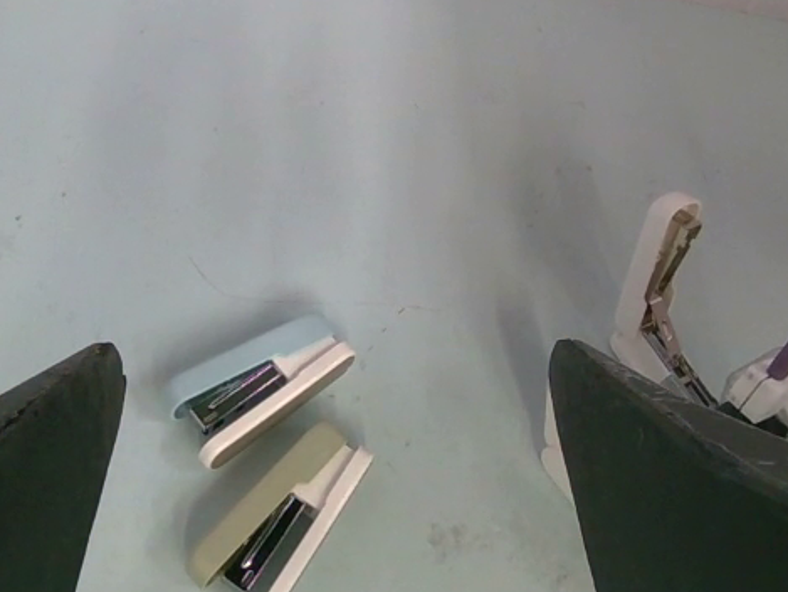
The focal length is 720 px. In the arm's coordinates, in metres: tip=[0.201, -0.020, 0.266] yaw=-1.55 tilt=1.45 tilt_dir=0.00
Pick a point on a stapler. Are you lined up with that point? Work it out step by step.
Stapler: pixel (286, 512)
Spot straight below the gripper: (257, 570)
Gap right in the picture ≈ 0.014 m
Gap up in the picture ≈ 0.028 m
Picture right, in the arm's axes = (cos(yaw), sin(yaw)) = (cos(-1.55), sin(-1.55)) = (0.021, -1.000)
Picture up, in the arm's axes = (-sin(yaw), cos(yaw)) = (1.000, 0.021)
Move = gap right × picture right + gap up × picture up = 0.014 × (0.021, -1.000) + 0.028 × (1.000, 0.021) = (0.028, -0.013) m
Goal = tip + move = (0.201, -0.020) + (0.028, -0.013) = (0.229, -0.033) m
Length of the move = √(0.028² + (-0.013)²) = 0.031 m
Lined up (within 0.02 m)? 0.031 ≥ 0.02, so no
